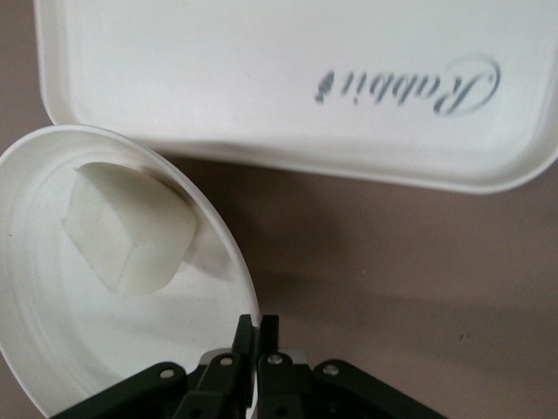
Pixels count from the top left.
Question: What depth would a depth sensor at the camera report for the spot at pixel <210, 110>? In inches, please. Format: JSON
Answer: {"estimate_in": 8.1}

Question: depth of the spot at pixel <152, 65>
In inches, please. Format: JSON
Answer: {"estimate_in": 8.3}

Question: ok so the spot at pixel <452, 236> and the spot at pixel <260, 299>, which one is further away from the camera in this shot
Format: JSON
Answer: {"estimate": "spot at pixel <260, 299>"}

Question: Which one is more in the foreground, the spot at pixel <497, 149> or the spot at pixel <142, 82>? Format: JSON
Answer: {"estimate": "spot at pixel <497, 149>"}

